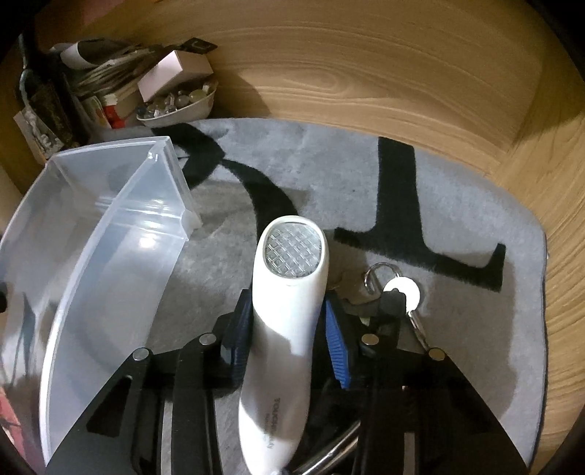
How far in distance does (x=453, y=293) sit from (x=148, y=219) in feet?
0.678

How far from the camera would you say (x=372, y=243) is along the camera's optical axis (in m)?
0.154

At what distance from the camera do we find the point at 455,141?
0.222m

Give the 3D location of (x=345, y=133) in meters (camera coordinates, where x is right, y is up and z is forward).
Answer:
(0.064, 0.118, 0.220)

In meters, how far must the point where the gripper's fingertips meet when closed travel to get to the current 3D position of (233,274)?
0.041

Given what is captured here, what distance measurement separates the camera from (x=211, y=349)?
2.90 inches

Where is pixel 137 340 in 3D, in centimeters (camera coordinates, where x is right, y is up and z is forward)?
(-9.1, -6.0, 10.6)

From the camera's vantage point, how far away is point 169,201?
0.398 ft

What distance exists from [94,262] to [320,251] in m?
0.106

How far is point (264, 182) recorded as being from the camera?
0.603 ft

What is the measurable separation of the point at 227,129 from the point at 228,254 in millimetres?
154

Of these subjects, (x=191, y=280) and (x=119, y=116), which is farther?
(x=119, y=116)

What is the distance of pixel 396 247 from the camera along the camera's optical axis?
0.152 metres

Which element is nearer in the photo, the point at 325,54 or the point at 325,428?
the point at 325,428

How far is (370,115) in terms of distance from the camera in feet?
0.800

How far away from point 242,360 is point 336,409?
2.53 inches

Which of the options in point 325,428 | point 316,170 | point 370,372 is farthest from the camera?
point 316,170

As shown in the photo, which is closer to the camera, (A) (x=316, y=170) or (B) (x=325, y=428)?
(B) (x=325, y=428)

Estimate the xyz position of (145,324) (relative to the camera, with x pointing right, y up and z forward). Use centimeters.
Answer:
(-9.0, -5.2, 11.7)

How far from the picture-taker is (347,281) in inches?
5.47

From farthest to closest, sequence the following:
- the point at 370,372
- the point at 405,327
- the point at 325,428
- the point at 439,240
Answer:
the point at 439,240, the point at 405,327, the point at 325,428, the point at 370,372

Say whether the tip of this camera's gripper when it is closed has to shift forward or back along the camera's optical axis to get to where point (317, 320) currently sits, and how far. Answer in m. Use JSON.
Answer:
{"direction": "back", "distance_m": 0.022}

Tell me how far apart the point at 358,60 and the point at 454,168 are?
0.535ft

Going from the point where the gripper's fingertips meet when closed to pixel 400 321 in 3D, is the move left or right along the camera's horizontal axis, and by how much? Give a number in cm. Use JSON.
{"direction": "right", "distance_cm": 6.7}

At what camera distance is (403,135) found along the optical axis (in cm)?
24.8

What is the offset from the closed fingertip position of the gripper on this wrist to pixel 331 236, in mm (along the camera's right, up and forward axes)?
(30, 41, 28)

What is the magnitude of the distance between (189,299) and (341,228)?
0.115m
